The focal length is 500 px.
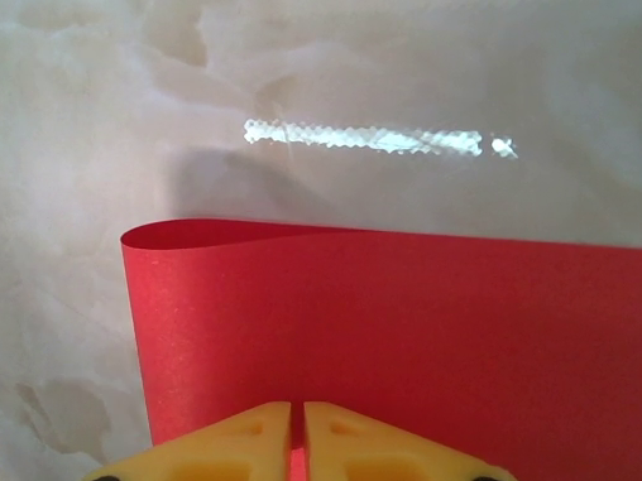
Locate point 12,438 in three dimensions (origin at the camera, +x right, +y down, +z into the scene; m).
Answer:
(-0.099, 0.064, 0.153)

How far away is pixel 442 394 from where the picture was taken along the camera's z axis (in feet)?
0.271

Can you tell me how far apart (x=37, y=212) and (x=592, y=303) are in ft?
0.385

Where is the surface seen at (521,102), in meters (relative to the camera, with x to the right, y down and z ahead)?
(0.027, -0.018, 0.067)

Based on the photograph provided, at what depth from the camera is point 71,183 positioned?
4.29 inches

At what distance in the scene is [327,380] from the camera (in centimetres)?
9.0

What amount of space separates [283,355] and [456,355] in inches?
1.20

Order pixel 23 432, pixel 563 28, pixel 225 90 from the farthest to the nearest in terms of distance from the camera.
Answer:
pixel 23 432 → pixel 225 90 → pixel 563 28

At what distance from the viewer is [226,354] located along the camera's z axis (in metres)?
0.094

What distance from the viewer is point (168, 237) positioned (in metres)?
0.094

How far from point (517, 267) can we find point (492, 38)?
0.032 metres

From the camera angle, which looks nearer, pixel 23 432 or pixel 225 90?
pixel 225 90

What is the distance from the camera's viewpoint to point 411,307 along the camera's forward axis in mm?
81

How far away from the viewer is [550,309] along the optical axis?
0.072 m

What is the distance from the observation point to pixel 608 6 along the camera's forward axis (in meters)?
0.061

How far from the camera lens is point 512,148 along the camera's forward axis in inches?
2.74

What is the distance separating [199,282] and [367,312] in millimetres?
31

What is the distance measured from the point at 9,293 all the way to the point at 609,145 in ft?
0.467

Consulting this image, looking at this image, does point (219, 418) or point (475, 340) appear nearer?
point (475, 340)

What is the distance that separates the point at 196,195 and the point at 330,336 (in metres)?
0.037

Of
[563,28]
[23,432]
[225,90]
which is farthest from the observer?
[23,432]

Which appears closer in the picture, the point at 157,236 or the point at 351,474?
the point at 351,474

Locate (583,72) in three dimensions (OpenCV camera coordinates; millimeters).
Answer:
(33, -21, 64)
